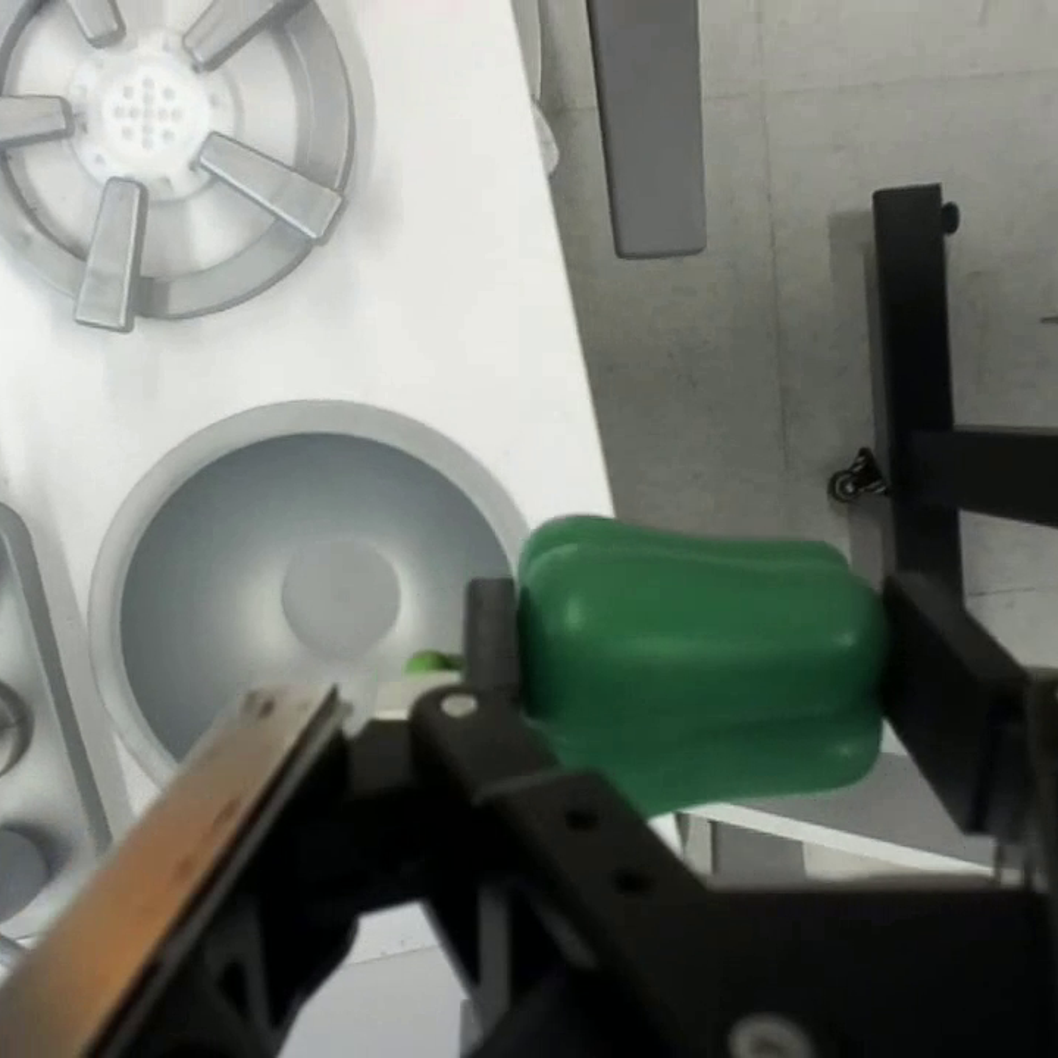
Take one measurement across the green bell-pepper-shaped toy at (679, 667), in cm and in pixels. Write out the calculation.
Physical size ≈ 5.0 cm
Edges: (522, 660), (879, 676)
Apparent size = √((879 - 522)² + (676 - 660)²) = 357 px
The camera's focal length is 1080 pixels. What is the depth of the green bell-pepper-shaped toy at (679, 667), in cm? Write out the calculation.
Distance = focal length × physical size / apparent size = 1080 × 5.0 / 357 = 15.1 cm
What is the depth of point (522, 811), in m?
0.096
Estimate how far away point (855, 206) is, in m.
1.249
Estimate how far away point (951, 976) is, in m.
0.086
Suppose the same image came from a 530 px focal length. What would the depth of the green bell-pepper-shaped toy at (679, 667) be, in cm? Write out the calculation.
Distance = focal length × physical size / apparent size = 530 × 5.0 / 357 = 7.4 cm
